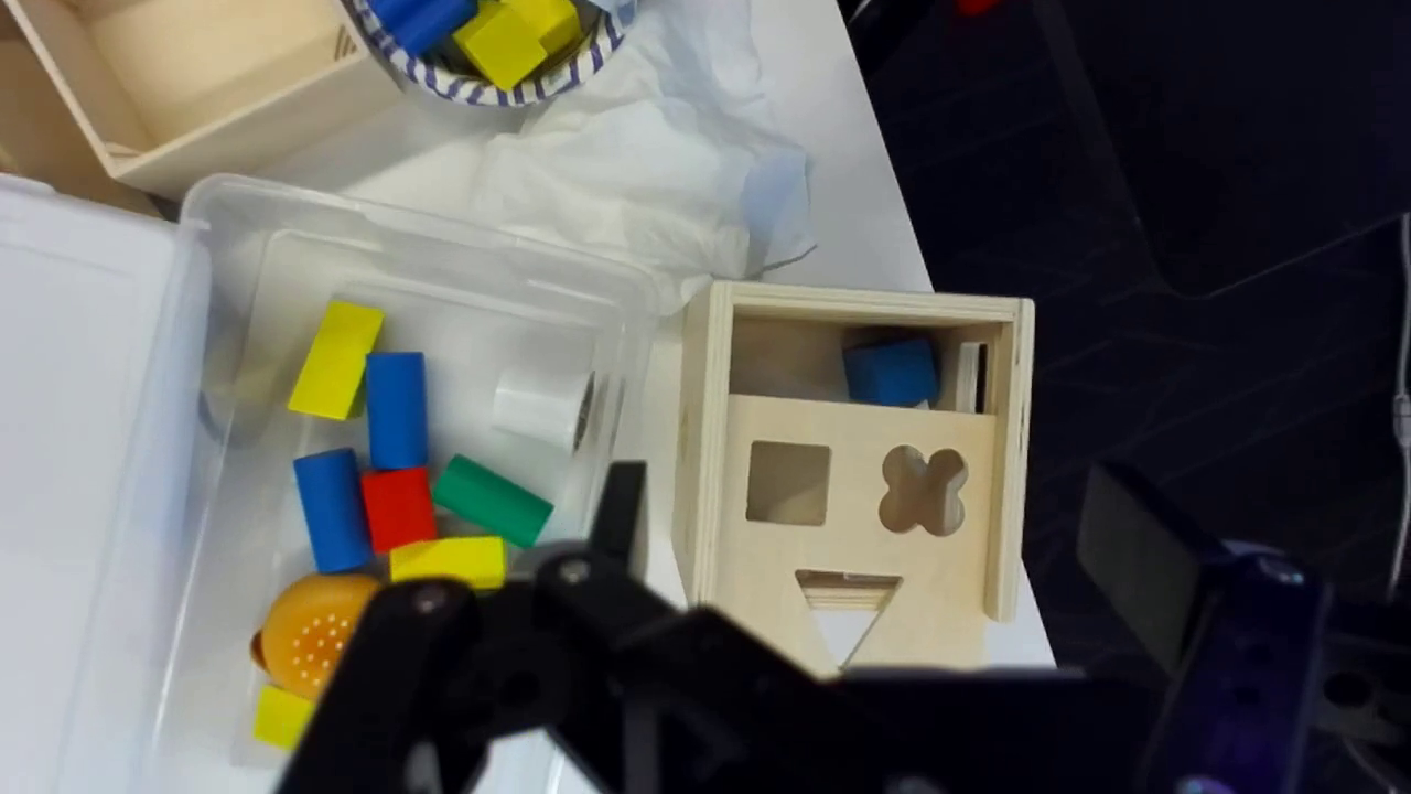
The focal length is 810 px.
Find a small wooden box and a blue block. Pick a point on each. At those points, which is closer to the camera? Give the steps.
Small wooden box: pixel (806, 486), depth: about 35.7 cm
Blue block: pixel (325, 472), depth: about 41.3 cm
Compare the depths: 35.7 < 41.3
Closer to the camera: small wooden box
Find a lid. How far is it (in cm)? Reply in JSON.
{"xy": [100, 376], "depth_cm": 36.1}
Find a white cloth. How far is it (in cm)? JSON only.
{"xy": [648, 174], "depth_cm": 41.8}
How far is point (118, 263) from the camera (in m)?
0.353
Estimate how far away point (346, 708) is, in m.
0.088
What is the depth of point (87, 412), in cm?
36.3
